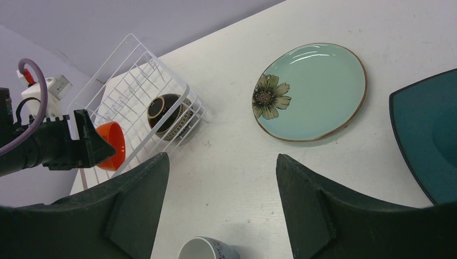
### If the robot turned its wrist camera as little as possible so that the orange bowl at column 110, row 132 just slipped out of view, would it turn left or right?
right

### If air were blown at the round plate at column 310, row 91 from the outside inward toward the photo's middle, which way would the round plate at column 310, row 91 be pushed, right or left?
left

